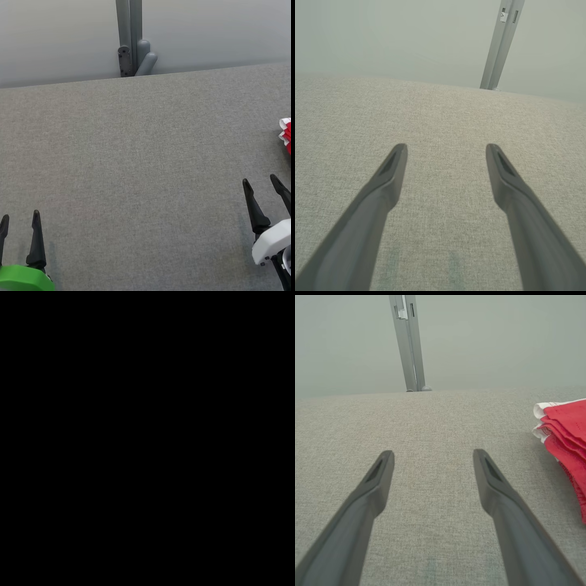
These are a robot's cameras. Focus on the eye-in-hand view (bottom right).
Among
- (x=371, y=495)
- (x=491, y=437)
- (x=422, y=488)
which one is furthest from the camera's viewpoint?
(x=491, y=437)

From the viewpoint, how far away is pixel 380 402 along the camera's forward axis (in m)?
0.37

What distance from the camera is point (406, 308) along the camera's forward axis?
0.54m

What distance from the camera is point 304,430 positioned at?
31.8 centimetres

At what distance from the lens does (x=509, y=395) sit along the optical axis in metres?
0.36

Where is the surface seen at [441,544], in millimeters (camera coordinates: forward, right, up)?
(173, 1, -92)

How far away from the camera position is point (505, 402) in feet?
1.13

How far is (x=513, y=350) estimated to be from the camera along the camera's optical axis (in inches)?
23.15

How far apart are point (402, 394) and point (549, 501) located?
1.021ft

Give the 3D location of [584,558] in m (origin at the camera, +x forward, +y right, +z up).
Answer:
(0.162, 0.115, -0.095)

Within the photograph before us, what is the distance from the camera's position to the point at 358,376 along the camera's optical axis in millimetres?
669

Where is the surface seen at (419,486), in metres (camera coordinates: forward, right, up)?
(0.216, -0.024, -0.051)

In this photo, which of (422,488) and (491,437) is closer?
(422,488)

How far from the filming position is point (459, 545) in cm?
17.2

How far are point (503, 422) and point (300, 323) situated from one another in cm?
67.7

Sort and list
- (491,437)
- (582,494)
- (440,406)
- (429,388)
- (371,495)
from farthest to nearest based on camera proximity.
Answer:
(429,388), (440,406), (491,437), (582,494), (371,495)

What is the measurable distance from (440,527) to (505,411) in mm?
212

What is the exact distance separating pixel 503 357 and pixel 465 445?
454mm

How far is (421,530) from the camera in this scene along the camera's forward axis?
183mm

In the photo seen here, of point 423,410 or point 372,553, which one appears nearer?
point 372,553

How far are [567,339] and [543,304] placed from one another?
0.388 feet

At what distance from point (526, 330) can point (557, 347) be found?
3.97 inches

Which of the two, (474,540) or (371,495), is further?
(474,540)
